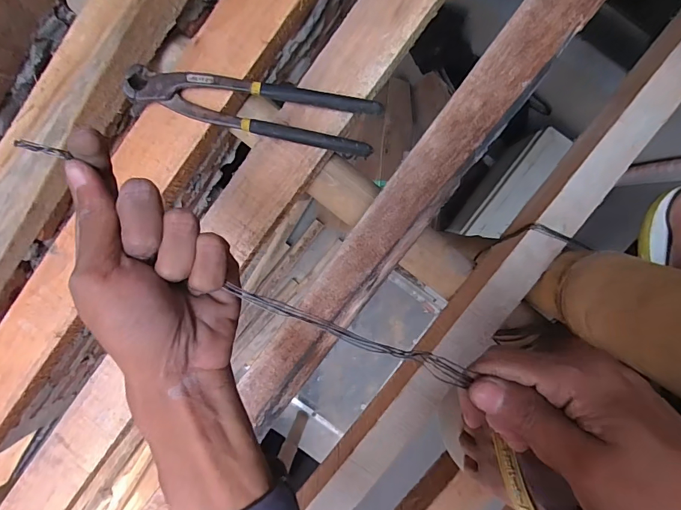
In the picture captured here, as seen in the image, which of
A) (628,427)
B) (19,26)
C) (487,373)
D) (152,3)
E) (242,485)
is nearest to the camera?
(628,427)

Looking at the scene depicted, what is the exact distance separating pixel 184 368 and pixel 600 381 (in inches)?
7.33

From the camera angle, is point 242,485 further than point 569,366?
Yes

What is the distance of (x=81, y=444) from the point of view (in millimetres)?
420

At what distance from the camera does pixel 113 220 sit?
0.192m

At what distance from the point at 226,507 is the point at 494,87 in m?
0.381

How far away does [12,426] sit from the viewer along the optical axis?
0.434 m

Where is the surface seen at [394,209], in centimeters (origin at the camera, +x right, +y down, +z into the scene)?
(5.1, -4.2, 39.0)

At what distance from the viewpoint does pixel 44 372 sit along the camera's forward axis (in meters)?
0.426

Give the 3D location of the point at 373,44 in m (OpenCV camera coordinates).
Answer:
(0.029, -0.188, 0.372)

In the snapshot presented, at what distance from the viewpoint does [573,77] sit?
1.199 meters

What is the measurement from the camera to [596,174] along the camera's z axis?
382mm

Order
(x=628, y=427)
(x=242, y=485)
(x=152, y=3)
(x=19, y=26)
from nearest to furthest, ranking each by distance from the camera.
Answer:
(x=628, y=427) → (x=242, y=485) → (x=152, y=3) → (x=19, y=26)

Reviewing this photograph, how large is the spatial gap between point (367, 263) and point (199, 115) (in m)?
0.200

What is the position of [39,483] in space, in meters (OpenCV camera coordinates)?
(-0.304, 0.231, 0.423)

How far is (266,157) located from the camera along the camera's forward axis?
38.4 cm

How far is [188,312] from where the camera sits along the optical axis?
204 mm

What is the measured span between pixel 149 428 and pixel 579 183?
0.389 m

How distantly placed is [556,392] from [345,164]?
300mm

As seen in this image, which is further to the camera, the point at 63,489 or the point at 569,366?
the point at 63,489

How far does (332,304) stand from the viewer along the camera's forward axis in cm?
40.1

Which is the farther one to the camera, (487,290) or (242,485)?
(487,290)

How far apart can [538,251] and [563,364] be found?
223mm
